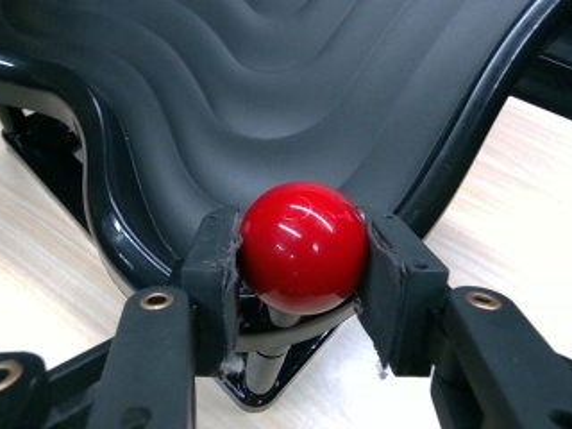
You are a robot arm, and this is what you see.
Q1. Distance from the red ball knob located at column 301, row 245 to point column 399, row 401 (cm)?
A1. A straight line from point column 399, row 401 to the red ball knob located at column 301, row 245 would be 16.7 cm long.

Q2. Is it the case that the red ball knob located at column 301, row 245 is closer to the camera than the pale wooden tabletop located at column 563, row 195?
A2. Yes

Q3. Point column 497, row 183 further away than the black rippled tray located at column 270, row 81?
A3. Yes

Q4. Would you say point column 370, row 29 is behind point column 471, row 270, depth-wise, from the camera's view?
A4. No

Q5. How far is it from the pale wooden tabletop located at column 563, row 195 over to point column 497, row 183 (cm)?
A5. A string stretched from the pale wooden tabletop located at column 563, row 195 to point column 497, row 183 would measure 5.5 cm.

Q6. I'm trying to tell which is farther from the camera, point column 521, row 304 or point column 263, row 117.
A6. Between point column 263, row 117 and point column 521, row 304, the one that lies farther from the camera is point column 521, row 304.

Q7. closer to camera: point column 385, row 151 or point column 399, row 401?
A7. Checking point column 385, row 151 against point column 399, row 401, the one with less depth is point column 385, row 151.

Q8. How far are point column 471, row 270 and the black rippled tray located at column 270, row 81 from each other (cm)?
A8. Between point column 471, row 270 and the black rippled tray located at column 270, row 81, the distance is 19.1 cm.

